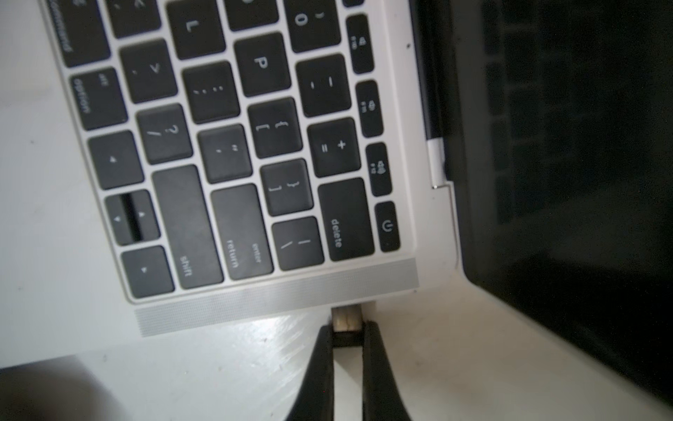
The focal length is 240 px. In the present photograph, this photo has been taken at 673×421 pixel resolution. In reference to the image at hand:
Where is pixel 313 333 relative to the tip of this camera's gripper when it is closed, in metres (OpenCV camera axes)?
(-0.011, -0.003, 0.003)

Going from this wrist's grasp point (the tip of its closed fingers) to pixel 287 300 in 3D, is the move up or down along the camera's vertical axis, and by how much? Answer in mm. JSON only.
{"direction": "up", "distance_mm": 19}

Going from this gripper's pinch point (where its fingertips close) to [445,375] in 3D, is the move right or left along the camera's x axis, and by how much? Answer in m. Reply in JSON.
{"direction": "right", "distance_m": 0.046}

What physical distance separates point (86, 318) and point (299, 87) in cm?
10.8

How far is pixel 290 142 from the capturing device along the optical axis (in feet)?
0.25

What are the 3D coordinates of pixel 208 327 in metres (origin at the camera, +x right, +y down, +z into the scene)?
(-0.049, 0.042, 0.089)

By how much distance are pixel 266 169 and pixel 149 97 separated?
0.04m

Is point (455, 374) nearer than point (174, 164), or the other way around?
point (174, 164)

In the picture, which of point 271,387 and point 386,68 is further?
point 271,387

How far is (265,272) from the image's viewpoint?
8.5 cm

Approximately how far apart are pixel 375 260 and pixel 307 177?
3.8cm

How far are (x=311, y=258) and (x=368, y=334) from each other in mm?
34

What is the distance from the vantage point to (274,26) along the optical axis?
72mm

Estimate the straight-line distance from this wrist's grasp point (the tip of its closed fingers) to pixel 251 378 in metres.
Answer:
0.04

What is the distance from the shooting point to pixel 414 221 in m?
0.08

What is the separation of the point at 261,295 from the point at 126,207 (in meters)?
0.05

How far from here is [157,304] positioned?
3.33 inches

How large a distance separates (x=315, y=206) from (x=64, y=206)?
0.08m

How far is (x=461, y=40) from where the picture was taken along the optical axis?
2.93 inches

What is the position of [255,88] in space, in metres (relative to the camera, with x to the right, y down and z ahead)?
(-0.026, -0.035, 0.075)

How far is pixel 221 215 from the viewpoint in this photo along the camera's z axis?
3.15 inches

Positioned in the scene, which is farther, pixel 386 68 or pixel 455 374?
pixel 455 374

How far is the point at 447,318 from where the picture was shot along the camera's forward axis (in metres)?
0.10

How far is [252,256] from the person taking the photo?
83 mm

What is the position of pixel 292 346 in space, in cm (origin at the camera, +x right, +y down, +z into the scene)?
(-1.9, 5.3, 9.8)
